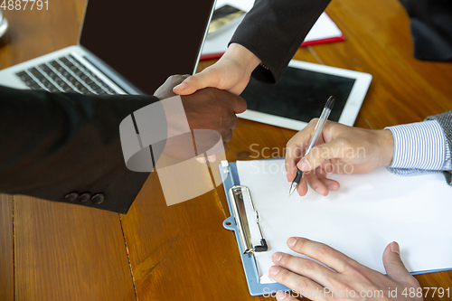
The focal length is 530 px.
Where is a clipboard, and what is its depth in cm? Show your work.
Pixel: (240, 236)
Endpoints: (221, 162), (263, 294)
Size in pixels = √((263 − 221)² + (294 − 162)²) = 139 px
Real size ≈ 19.5 cm
Depth = focal length × real size ÷ size in pixels = 530 × 19.5 ÷ 139 = 74.4 cm
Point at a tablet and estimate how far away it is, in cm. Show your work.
Pixel: (306, 96)
Endpoints: (238, 115), (368, 87)
Size in pixels = √((368 − 238)² + (115 − 87)²) = 133 px
Real size ≈ 24.6 cm
Depth = focal length × real size ÷ size in pixels = 530 × 24.6 ÷ 133 = 98.0 cm
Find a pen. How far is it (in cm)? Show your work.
Pixel: (314, 138)
Endpoints: (289, 195), (333, 96)
Size in pixels = √((333 − 289)² + (195 − 96)²) = 108 px
Real size ≈ 16.5 cm
Depth = focal length × real size ÷ size in pixels = 530 × 16.5 ÷ 108 = 81.0 cm
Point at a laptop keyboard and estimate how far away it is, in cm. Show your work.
Pixel: (64, 78)
Endpoints: (17, 72), (117, 93)
Size in pixels = √((117 − 17)² + (93 − 72)²) = 102 px
Real size ≈ 18.8 cm
Depth = focal length × real size ÷ size in pixels = 530 × 18.8 ÷ 102 = 97.7 cm
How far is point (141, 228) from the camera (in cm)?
77.5
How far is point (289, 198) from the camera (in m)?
0.82
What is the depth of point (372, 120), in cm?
95.2
